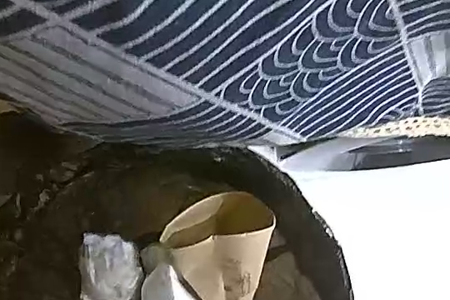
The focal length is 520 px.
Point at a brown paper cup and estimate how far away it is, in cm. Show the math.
Pixel: (218, 242)
Edges: (186, 282), (272, 212)
Size in pixels = √((272 − 186)² + (282 − 212)²) = 111 px
Actual size ≈ 8.2 cm
Depth = focal length × actual size / size in pixels = 520 × 8.2 / 111 = 38.4 cm
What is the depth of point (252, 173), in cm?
35.2
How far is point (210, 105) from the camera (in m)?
0.183
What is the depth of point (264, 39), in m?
0.155
